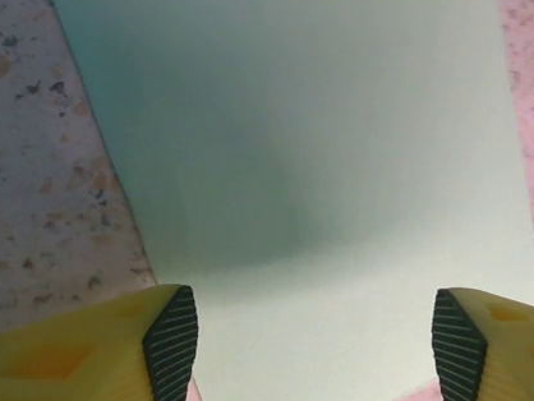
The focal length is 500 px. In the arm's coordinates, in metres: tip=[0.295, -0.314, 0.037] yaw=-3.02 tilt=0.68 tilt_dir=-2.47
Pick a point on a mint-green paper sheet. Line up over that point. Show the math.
Mint-green paper sheet: pixel (297, 52)
Where the gripper would land: (252, 264)
Gap right in the image ≈ 0.012 m
Gap up in the image ≈ 0.048 m
Image right, in the arm's axes = (cos(yaw), sin(yaw)) = (cos(-3.02), sin(-3.02)) = (-0.993, -0.121)
Image up, in the arm's axes = (-sin(yaw), cos(yaw)) = (0.121, -0.993)
Move = gap right × image right + gap up × image up = 0.012 × (-0.993, -0.121) + 0.048 × (0.121, -0.993) = (-0.006, -0.049) m
Goal = tip + move = (0.295, -0.314) + (-0.006, -0.049) = (0.289, -0.363) m
Length of the move = √((-0.006)² + (-0.049)²) = 0.049 m
Lined up before moving (within 0.02 m)? 0.049 ≥ 0.02, so no
